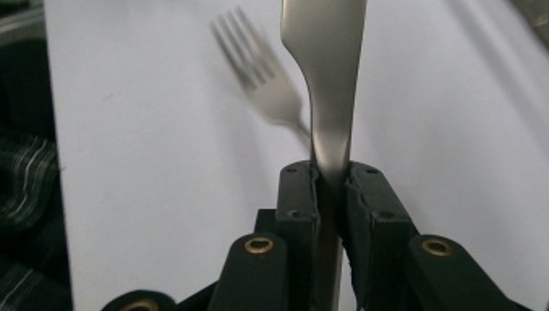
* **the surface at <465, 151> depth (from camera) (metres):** 0.162
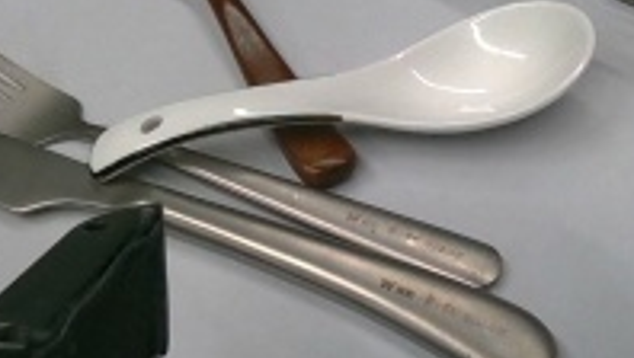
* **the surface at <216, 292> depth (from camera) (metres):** 0.162
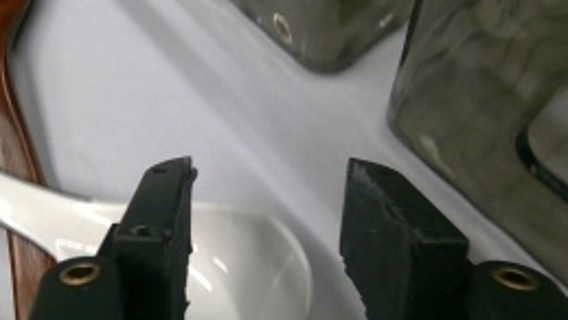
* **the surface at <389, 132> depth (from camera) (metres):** 0.145
